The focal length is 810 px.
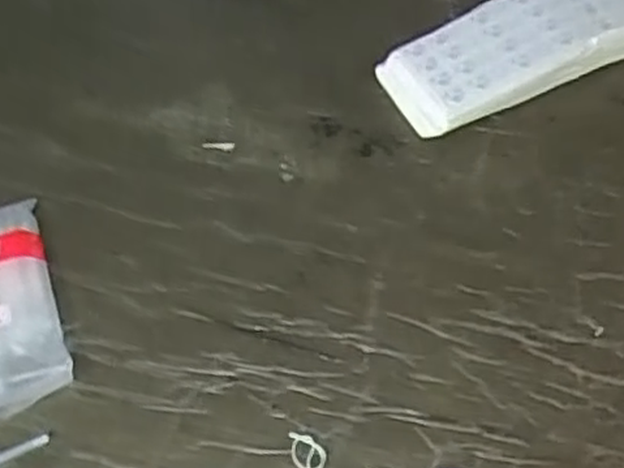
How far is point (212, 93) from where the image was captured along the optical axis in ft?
2.332

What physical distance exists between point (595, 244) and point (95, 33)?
473 mm

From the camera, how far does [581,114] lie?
2.317 ft

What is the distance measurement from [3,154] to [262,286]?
0.820ft

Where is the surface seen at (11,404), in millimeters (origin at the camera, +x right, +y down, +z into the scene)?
(-206, 117, 543)

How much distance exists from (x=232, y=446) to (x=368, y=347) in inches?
4.74

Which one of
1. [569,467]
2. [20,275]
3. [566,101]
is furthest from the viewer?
[566,101]

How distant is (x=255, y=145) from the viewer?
683mm

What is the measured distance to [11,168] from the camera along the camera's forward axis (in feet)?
2.191

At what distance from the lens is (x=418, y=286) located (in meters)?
0.601

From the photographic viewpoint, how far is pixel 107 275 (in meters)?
0.608

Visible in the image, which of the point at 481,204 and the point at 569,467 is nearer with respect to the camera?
the point at 569,467

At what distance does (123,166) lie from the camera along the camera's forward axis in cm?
66.3

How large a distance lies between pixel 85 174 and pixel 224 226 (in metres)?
0.125

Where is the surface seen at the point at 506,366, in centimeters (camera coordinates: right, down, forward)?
(13.8, 9.4, 56.5)

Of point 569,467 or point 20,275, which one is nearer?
point 569,467

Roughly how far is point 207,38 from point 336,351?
0.326 metres

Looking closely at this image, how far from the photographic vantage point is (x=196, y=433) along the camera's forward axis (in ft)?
1.761

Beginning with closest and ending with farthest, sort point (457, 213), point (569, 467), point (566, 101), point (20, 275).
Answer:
point (569, 467) < point (20, 275) < point (457, 213) < point (566, 101)

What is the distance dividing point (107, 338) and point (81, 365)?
0.028 meters

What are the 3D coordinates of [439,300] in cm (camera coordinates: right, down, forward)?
(9.5, 5.0, 59.5)

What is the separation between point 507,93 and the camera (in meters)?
0.697

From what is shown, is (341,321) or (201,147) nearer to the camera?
(341,321)
